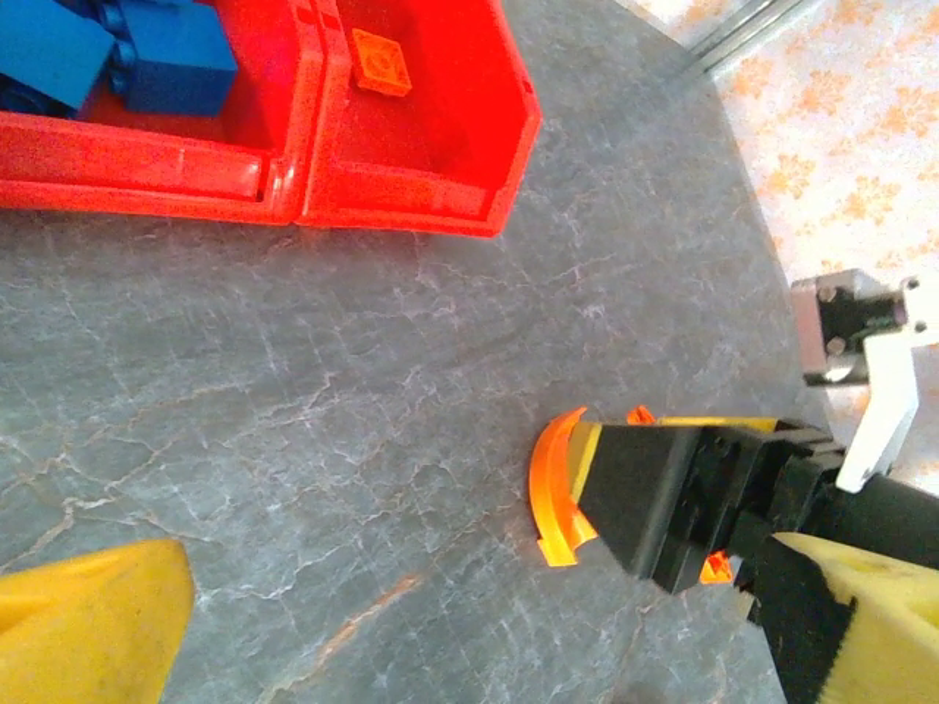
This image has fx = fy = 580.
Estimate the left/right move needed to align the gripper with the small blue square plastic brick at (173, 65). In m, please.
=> 0.116 metres left or so.
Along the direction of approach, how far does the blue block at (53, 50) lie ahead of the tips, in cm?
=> Roughly 14.8 centimetres ahead of the tips.
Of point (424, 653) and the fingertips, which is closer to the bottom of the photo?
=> Point (424, 653) is nearer the bottom of the photo than the fingertips.
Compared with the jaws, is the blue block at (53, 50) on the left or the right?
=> Pretty sure it's left.
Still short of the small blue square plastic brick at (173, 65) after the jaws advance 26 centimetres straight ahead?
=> No
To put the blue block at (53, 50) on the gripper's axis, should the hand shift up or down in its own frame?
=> It's up.
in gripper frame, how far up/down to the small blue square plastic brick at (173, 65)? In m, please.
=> The gripper should go 0.076 metres up.
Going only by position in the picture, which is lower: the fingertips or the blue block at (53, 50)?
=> The fingertips are lower in the picture.
